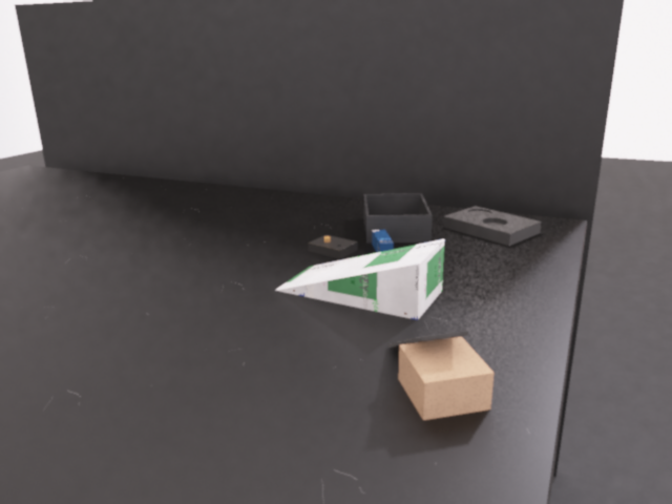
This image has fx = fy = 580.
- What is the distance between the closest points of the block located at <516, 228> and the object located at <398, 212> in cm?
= 3.3
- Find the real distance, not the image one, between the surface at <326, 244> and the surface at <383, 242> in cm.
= 9.4
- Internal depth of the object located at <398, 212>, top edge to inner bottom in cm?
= 4.3
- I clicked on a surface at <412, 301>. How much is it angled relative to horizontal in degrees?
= 90
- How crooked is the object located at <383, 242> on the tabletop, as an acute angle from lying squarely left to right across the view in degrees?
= 83
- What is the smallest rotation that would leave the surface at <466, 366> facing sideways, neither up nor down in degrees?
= 90
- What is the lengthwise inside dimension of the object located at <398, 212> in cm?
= 13.2
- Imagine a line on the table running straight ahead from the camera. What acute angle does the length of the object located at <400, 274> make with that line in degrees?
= 62
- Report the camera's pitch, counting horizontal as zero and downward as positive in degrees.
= 20
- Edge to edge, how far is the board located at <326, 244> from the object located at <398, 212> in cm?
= 3.6
